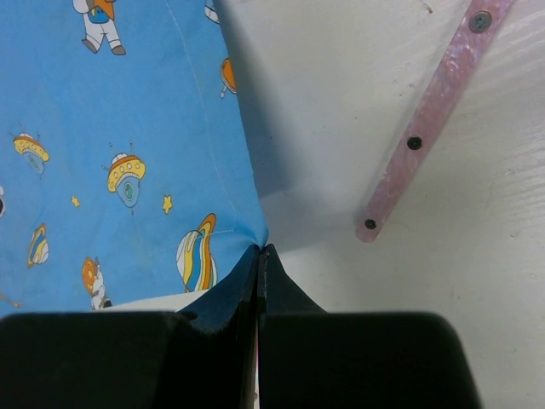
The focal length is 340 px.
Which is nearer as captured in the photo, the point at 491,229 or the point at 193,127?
the point at 491,229

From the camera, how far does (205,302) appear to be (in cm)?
8.4

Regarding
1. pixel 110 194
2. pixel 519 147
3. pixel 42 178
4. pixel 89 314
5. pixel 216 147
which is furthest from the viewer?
pixel 42 178

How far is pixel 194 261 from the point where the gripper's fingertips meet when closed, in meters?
0.078

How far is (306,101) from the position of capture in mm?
159

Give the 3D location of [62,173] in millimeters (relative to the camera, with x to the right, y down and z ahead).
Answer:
(-181, -29, 285)

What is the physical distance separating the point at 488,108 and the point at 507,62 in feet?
0.054

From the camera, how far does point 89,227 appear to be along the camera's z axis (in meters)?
0.291

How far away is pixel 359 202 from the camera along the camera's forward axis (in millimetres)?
171

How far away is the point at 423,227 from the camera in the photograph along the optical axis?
16.1cm

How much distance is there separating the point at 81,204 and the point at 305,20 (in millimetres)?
242

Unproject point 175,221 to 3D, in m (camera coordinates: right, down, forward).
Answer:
(-0.064, 0.009, 0.220)

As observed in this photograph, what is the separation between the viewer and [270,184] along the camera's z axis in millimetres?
192

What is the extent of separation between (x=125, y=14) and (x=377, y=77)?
0.454 ft

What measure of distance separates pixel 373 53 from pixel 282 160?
0.226 ft

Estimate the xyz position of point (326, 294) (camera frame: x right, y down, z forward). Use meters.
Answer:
(0.033, 0.055, 0.213)

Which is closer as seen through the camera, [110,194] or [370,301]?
[370,301]

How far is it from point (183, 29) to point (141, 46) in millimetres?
33

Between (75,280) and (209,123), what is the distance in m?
0.251

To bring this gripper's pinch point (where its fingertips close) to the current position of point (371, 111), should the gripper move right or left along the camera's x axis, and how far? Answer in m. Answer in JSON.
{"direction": "right", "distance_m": 0.048}

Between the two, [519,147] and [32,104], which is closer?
[519,147]

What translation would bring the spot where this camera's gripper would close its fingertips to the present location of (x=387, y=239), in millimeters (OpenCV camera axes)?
(64, -3, 24)

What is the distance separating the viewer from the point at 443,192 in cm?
14.9

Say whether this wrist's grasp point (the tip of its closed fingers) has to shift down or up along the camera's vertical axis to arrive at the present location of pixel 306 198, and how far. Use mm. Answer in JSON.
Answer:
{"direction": "up", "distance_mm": 24}

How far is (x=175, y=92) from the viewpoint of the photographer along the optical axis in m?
0.184

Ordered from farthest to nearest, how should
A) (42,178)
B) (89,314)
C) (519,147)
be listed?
(42,178) > (519,147) > (89,314)

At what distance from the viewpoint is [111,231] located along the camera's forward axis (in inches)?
10.69
